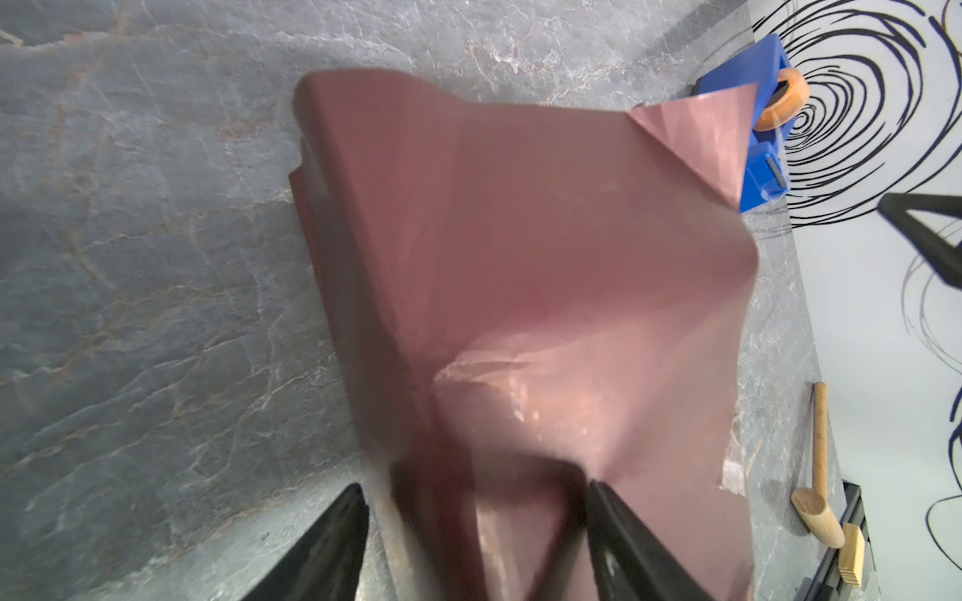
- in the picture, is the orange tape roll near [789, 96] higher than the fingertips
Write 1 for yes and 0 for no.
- 1.
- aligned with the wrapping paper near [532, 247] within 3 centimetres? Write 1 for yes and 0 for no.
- 0
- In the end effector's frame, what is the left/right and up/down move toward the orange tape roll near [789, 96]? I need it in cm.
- Move the gripper 25.9 centimetres right and 10.7 centimetres up.
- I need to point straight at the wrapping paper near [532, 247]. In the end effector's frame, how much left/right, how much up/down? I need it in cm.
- The alignment correction needed for the wrapping paper near [532, 247] in the end effector's frame is 1.4 centimetres right and 6.1 centimetres up.
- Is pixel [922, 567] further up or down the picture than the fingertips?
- Pixel [922, 567] is further down in the picture.
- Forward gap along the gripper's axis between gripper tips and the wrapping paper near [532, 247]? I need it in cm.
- 2.2 centimetres from the fingertips.
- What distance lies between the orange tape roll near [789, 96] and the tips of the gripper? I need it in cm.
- I'd put it at 38.2 centimetres.
